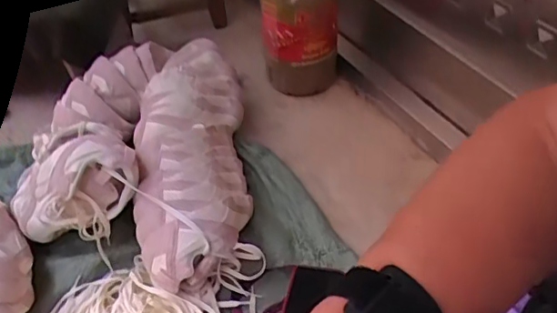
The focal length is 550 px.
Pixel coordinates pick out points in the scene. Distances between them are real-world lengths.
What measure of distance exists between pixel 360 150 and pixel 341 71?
23.7 centimetres

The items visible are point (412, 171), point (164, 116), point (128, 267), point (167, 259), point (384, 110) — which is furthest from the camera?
point (384, 110)

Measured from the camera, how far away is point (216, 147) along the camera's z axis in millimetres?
931

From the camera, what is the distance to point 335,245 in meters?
0.880

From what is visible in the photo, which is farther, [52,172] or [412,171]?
[412,171]

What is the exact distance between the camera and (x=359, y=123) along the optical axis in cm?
114.2

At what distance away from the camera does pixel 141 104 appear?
996 millimetres

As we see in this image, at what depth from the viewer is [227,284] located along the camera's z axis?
0.829m

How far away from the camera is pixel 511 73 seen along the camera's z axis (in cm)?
94.8

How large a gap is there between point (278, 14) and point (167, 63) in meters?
0.234

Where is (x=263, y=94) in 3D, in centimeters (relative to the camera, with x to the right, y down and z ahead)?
(-3.3, -13.8, 120.9)

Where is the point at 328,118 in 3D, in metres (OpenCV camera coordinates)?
(0.104, -0.079, 1.143)

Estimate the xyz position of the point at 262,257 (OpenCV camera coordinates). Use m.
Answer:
(-0.024, 0.152, 0.826)

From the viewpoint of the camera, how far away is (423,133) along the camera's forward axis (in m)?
1.113

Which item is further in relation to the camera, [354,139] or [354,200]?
[354,139]

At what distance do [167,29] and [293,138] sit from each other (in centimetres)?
48.0

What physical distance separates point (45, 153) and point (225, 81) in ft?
1.213

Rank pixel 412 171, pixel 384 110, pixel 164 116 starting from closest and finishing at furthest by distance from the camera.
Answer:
pixel 164 116, pixel 412 171, pixel 384 110

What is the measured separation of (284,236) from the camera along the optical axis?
2.978 ft

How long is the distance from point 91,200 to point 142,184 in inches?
3.23

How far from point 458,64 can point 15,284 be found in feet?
2.853

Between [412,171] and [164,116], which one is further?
[412,171]

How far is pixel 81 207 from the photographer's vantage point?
803 millimetres
